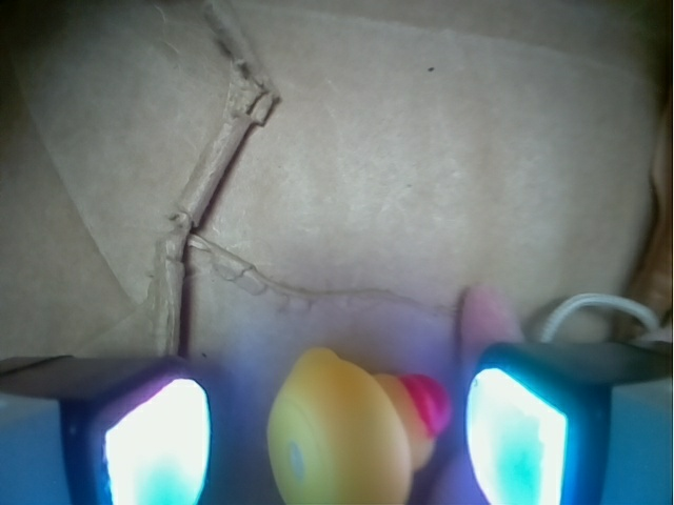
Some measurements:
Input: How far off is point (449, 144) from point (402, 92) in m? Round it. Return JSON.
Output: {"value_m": 0.02}
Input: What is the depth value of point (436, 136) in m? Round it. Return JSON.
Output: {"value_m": 0.09}
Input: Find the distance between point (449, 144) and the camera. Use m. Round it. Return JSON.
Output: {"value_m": 0.09}
